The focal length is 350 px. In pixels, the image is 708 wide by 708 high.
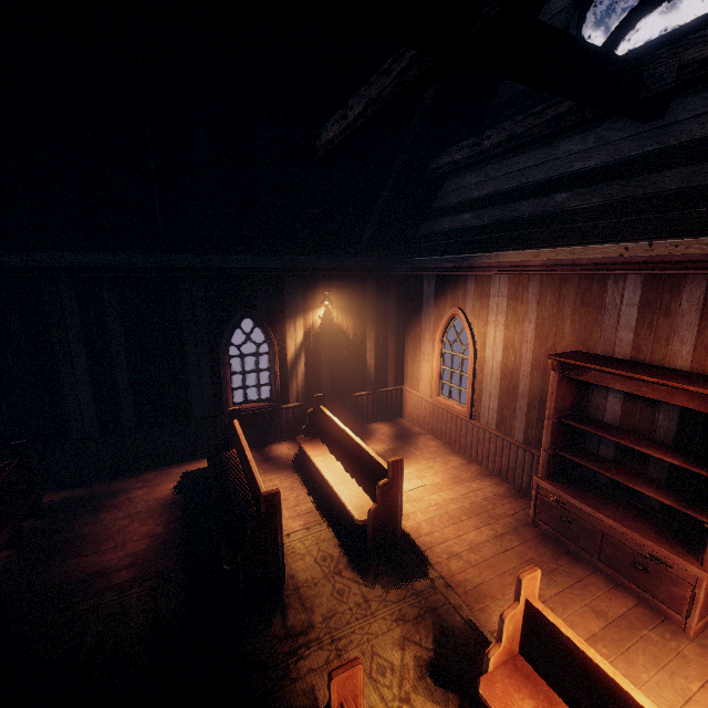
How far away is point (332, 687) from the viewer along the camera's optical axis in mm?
2205

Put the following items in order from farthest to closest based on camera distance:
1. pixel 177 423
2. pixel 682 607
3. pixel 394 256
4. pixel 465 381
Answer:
1. pixel 465 381
2. pixel 394 256
3. pixel 177 423
4. pixel 682 607

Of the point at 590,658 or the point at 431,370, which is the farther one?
the point at 431,370

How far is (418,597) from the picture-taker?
13.7ft

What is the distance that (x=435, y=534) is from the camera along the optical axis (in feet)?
17.2

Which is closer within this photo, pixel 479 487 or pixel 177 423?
pixel 479 487

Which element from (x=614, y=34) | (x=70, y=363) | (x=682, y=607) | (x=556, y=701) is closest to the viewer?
(x=556, y=701)

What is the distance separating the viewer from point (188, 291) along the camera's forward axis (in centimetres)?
676

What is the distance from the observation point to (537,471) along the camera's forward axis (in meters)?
5.93

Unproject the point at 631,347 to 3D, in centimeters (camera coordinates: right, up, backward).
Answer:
(354, 8, -453)

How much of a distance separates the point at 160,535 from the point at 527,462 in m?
5.95

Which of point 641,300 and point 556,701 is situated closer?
point 556,701

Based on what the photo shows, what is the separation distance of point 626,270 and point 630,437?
2.08 m

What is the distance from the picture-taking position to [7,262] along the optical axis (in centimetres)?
549

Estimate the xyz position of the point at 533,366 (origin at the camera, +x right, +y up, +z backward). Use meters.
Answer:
(2.96, -0.21, -5.83)

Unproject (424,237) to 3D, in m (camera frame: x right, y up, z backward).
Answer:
(1.61, 2.67, -8.10)

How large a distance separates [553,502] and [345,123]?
6.03m

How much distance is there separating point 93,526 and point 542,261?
800 cm

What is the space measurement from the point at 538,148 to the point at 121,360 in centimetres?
788

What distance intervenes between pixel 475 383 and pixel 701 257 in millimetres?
3889

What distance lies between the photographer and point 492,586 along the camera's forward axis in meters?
4.37

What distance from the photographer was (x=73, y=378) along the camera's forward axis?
20.5ft

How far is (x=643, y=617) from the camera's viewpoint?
3.97 meters
